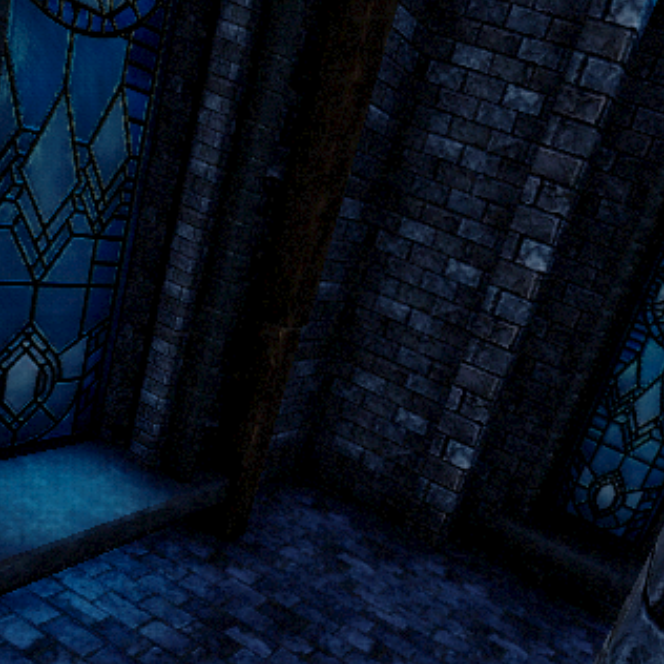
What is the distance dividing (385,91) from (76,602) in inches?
179

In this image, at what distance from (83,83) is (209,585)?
3.27 metres

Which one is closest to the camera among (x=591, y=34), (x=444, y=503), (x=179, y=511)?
(x=179, y=511)

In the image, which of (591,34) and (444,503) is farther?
(444,503)

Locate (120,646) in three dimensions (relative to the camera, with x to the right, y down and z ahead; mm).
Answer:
(-1270, 1950, 4175)

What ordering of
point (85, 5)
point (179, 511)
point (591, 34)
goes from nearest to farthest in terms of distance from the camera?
point (85, 5) < point (179, 511) < point (591, 34)

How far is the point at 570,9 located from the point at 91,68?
367 centimetres

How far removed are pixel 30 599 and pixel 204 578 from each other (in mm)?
1117

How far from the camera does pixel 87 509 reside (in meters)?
4.45

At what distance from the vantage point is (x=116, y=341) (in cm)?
509

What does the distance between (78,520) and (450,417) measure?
3265 mm

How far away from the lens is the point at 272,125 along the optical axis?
4.57m

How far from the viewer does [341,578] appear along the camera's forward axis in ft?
17.8

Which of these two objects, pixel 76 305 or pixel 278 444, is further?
pixel 278 444

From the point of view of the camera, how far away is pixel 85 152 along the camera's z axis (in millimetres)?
4430

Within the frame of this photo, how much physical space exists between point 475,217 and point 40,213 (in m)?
3.41

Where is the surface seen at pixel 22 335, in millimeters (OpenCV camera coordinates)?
(-1770, 81, 4468)

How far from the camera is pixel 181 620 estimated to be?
4516mm

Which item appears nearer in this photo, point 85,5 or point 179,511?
point 85,5

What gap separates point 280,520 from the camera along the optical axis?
615cm

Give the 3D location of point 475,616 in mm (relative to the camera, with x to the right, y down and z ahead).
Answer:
(1222, 2445, 5331)

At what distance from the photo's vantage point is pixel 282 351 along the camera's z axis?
208 inches

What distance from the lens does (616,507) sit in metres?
5.89
